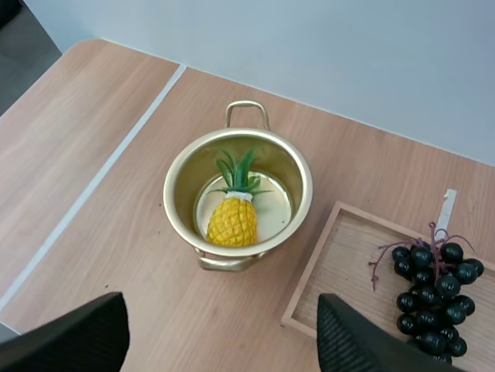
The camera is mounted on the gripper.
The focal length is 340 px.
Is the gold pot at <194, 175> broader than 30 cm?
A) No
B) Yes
A
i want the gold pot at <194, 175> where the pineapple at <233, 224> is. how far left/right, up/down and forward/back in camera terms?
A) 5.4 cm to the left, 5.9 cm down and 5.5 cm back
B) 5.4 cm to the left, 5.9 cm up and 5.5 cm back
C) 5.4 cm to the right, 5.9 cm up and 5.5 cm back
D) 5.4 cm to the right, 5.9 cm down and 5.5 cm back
D
